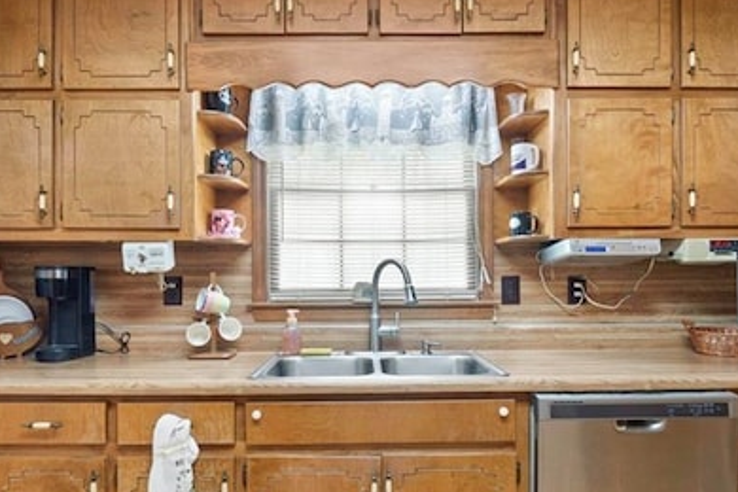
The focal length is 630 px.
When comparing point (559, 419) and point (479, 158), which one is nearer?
point (559, 419)

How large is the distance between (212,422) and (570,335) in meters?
1.55

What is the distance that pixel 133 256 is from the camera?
2.38 metres

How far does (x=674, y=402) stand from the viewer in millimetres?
1913

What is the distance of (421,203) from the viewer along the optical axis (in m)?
2.77

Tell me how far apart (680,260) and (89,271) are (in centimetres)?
231

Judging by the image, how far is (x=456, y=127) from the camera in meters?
2.63

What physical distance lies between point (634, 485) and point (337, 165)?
1.70 m

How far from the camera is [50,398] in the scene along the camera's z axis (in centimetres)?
194

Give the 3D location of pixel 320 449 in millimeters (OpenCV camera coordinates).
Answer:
(-152, 642, 1934)

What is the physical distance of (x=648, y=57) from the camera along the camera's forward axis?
2.36 m

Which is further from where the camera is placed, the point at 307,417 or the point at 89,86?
the point at 89,86

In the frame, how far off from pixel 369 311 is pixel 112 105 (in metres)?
1.28

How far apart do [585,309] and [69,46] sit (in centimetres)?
230

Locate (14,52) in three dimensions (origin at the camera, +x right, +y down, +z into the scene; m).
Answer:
(-1.30, -0.71, 2.37)

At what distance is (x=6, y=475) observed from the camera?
1.92m

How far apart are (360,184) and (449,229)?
0.44 meters

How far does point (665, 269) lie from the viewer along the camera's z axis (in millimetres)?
2699

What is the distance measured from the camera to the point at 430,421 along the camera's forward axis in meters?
1.94

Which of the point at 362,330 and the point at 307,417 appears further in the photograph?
the point at 362,330

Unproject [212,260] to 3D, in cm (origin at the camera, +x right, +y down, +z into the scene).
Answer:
(-67, 7, 270)
